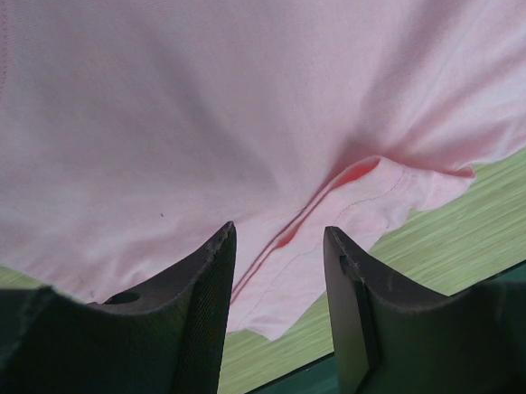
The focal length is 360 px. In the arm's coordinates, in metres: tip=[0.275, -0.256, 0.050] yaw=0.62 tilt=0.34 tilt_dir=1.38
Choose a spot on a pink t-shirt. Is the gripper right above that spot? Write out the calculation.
Pink t-shirt: at (287, 102)
Where the gripper would land: (264, 179)
Gap right in the image ~ 0.011 m
Gap up in the image ~ 0.040 m
Image right, in the arm's axes = (cos(yaw), sin(yaw)) = (cos(0.62), sin(0.62)) = (0.814, 0.581)
Image up, in the arm's axes = (-sin(yaw), cos(yaw)) = (-0.581, 0.814)
Move = gap right * image right + gap up * image up = 0.011 * (0.814, 0.581) + 0.040 * (-0.581, 0.814) = (-0.014, 0.039) m
New position = tip + move = (0.275, -0.256) + (-0.014, 0.039) = (0.261, -0.217) m
Distance to move = sqrt((-0.014)**2 + 0.039**2) = 0.041 m
Lined up (within 0.02 m)? 0.041 >= 0.02, so no
